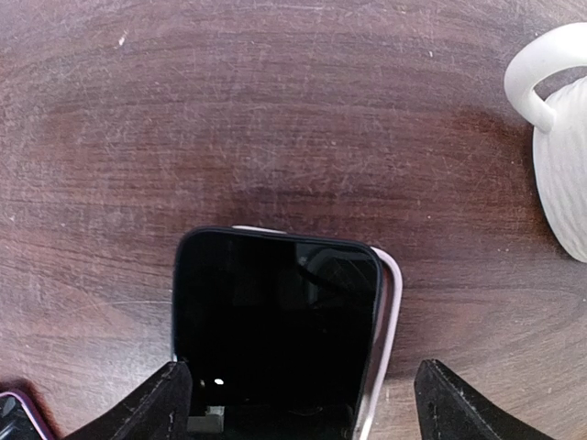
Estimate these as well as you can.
> Which is the more faraway one, the pale pink phone case seen at <392, 312> or the black phone seen at <275, 321>?
A) the black phone
B) the pale pink phone case
B
> which of pixel <89, 81> and the white mug seen at <564, 137> does the camera see from farther away
A) the white mug seen at <564, 137>
B) pixel <89, 81>
B
> How far are the black phone seen at <275, 321> and the pale pink phone case seen at <392, 312> from each other?
A) 5.2 cm
B) 2.5 cm
A
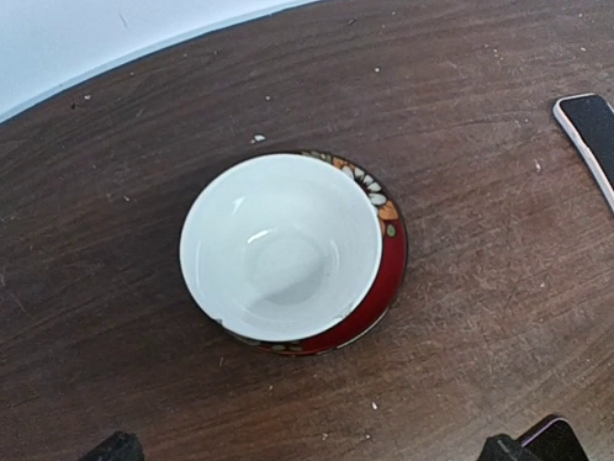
> Which is the more faraway one, the bowl seen at <278, 250> or pixel <259, 132>?
A) pixel <259, 132>
B) the bowl seen at <278, 250>
A
> How far are pixel <207, 372> and the bowl seen at <278, 250> from each other?
A) 10.0 cm
B) 15.8 cm
A
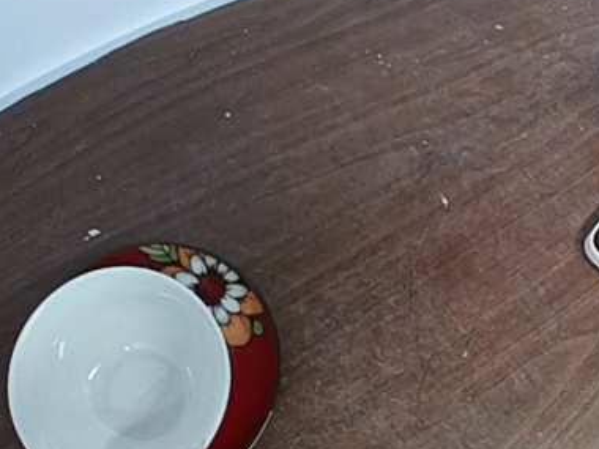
> Which is the more faraway one, the bowl seen at <141, 380> or pixel <3, 221>?
A) pixel <3, 221>
B) the bowl seen at <141, 380>
A
> How far are the bowl seen at <141, 380> and pixel <46, 315> from each other?
A) 6.6 cm
B) 3.7 cm
A
